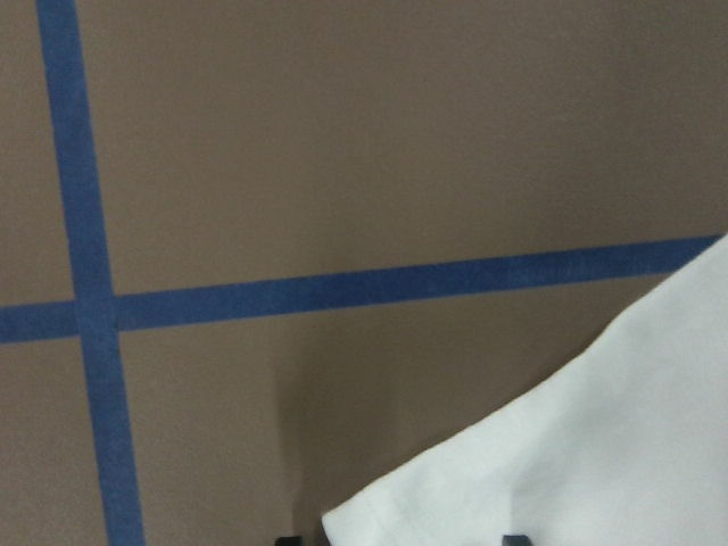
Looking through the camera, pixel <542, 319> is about 15.6 centimetres away.
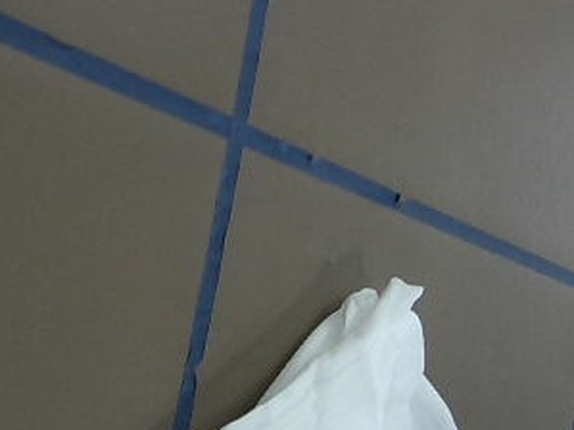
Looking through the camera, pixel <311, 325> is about 42.0 centimetres away.
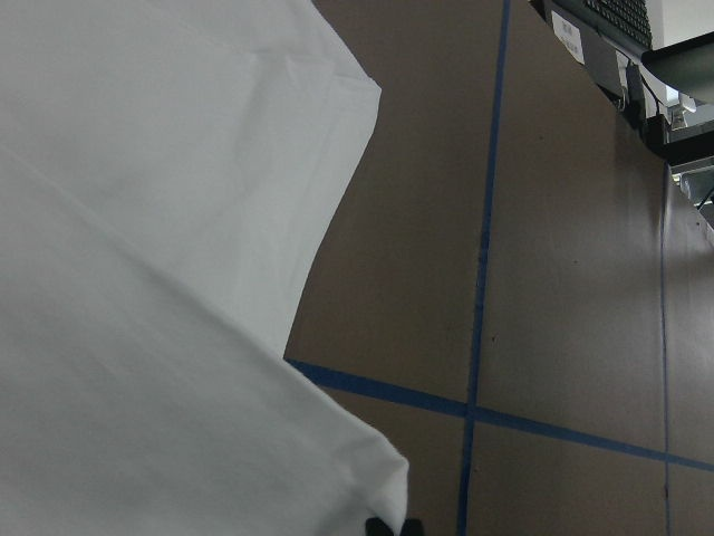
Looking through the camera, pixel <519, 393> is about 40.9 centimetres away.
